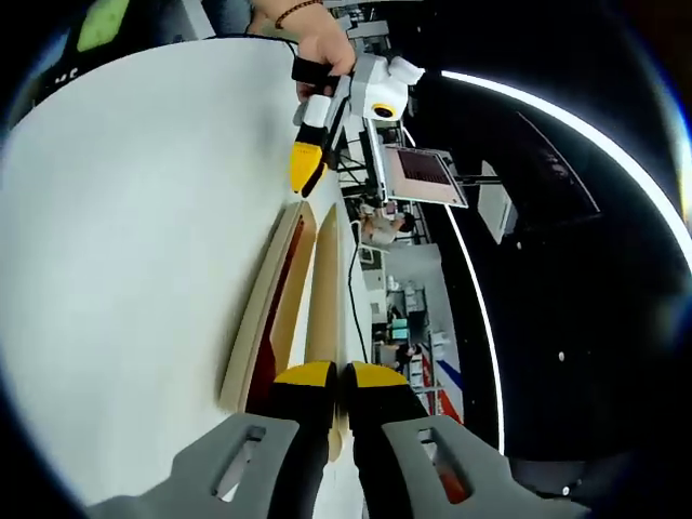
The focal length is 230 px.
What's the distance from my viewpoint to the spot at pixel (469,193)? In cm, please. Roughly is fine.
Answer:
380 cm.
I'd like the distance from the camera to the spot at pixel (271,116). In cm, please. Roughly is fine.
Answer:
22 cm.
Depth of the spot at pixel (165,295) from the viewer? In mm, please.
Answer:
93 mm.
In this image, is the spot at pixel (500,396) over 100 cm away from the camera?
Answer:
Yep.
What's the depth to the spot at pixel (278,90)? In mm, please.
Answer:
237 mm.
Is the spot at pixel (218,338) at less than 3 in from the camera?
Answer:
Nope.
